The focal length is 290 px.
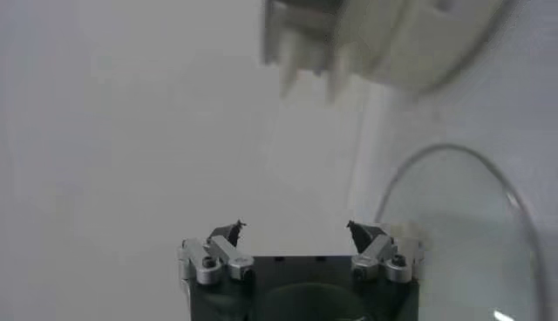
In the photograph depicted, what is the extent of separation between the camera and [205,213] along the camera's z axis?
630mm

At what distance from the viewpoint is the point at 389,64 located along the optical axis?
0.32 meters

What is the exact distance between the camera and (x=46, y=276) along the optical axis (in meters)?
0.59

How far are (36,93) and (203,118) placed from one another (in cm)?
35.1

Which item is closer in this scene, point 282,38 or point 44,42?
point 282,38

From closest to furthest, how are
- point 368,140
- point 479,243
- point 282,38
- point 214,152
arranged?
1. point 479,243
2. point 282,38
3. point 368,140
4. point 214,152

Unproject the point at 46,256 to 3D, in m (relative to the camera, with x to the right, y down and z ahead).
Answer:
(-0.490, 0.197, 0.594)

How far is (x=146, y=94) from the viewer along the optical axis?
62.2 cm

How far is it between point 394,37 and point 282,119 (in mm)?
384

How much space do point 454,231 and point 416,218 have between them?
2.78 inches

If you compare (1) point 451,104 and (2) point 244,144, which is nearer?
(1) point 451,104

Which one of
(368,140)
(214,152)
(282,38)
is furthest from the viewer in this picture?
(214,152)

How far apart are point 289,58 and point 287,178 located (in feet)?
1.17

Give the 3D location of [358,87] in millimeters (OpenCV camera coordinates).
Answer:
(181, -170, 660)

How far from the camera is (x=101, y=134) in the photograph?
0.61 m

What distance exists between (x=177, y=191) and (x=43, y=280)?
1.076ft

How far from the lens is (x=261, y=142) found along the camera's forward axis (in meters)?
0.64

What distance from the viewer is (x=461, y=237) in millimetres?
260

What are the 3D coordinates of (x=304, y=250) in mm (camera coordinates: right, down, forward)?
(55, 201, 647)

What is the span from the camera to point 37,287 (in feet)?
1.94

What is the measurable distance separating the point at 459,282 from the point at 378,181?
23.5 cm

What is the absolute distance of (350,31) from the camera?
28.0 cm

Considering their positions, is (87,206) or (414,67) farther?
(87,206)
